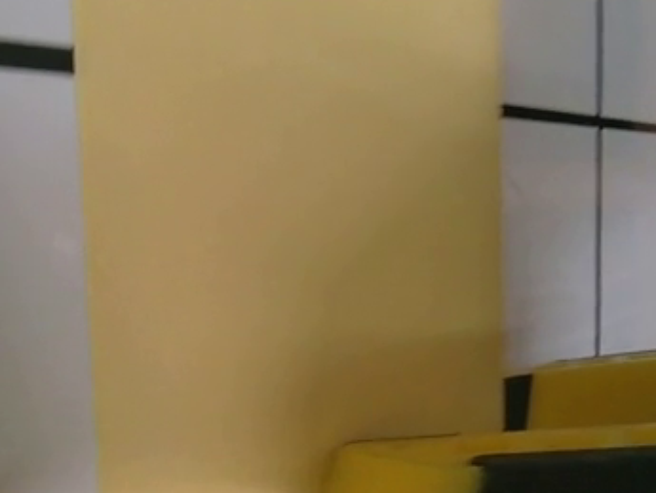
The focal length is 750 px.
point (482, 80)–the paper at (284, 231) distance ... 8.4 cm.
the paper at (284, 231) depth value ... 14.3 cm.
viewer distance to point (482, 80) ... 20.1 cm.
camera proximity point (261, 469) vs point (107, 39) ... Point (107, 39).
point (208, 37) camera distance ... 12.9 cm.
